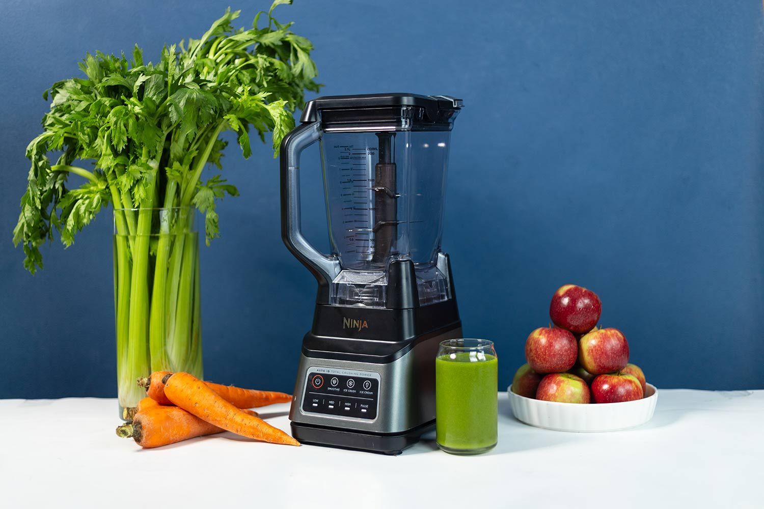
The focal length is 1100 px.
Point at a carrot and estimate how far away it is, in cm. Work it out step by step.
Pixel: (221, 389)
Endpoints: (138, 383), (291, 400)
Apparent span = sqrt((291 - 138)**2 + (400 - 383)**2) = 154 px
Real span ~ 19.9 cm
Distance from the camera = focal length * real span / apparent span = 1100 * 19.9 / 154 = 142.1 cm
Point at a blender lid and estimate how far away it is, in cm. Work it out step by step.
Pixel: (383, 112)
Endpoints: (303, 112), (461, 108)
Apparent span = sqrt((461 - 303)**2 + (112 - 108)**2) = 158 px
Real span ~ 18.6 cm
Distance from the camera = focal length * real span / apparent span = 1100 * 18.6 / 158 = 129.5 cm
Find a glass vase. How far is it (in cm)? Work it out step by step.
Pixel: (155, 297)
Endpoints: (126, 417), (160, 208)
Apparent span = sqrt((160 - 126)**2 + (417 - 208)**2) = 212 px
Real span ~ 27.5 cm
Distance from the camera = focal length * real span / apparent span = 1100 * 27.5 / 212 = 142.7 cm
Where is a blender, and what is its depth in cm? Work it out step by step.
Pixel: (372, 267)
Endpoints: (366, 450), (378, 96)
Apparent span = sqrt((378 - 366)**2 + (450 - 96)**2) = 354 px
Real span ~ 42.5 cm
Distance from the camera = focal length * real span / apparent span = 1100 * 42.5 / 354 = 132.1 cm
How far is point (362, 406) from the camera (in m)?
1.267
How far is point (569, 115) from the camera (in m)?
1.618
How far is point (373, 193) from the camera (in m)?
1.344
